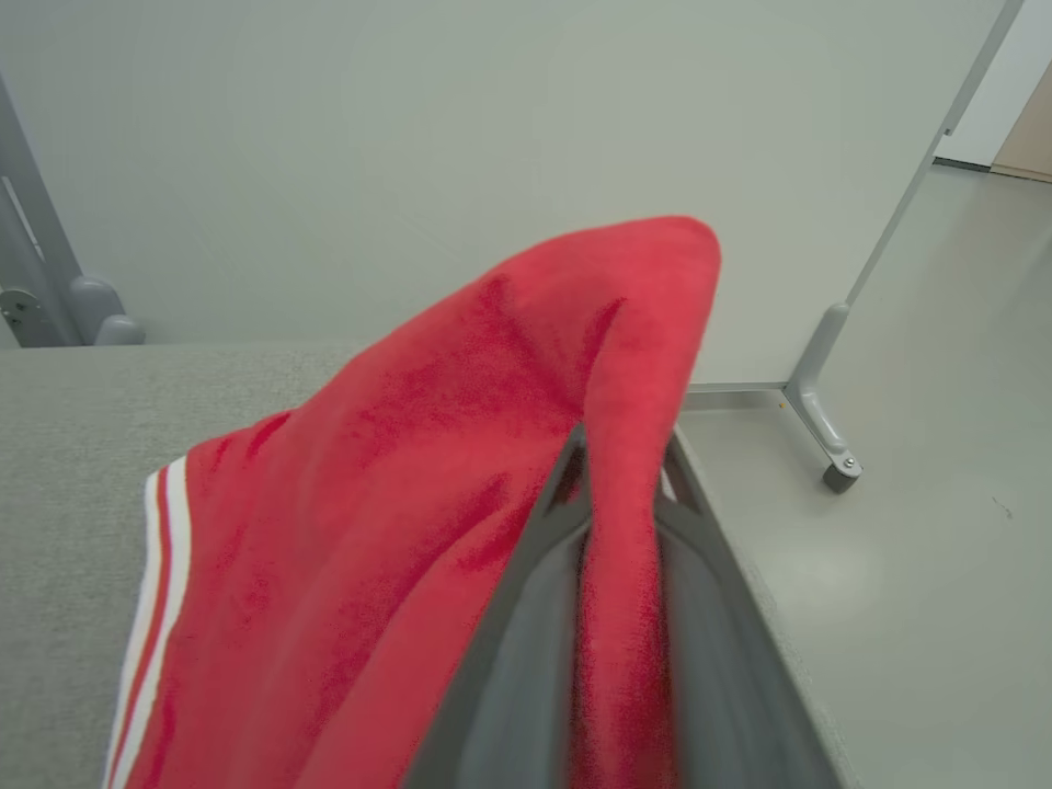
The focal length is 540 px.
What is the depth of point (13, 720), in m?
0.168
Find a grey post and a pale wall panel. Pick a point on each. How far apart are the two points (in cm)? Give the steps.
Grey post: at (11, 219), depth ≈ 48.2 cm
Pale wall panel: at (392, 130), depth ≈ 53.2 cm
Gap across the image ≈ 36.4 cm
Depth gap = 53.2 − 48.2 = 5.0 cm
Distance = √(gap across the image² + depth gap²) = √(36.4² + 5.0²) = 36.7 cm
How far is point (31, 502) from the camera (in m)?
0.228
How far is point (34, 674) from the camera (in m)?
0.180
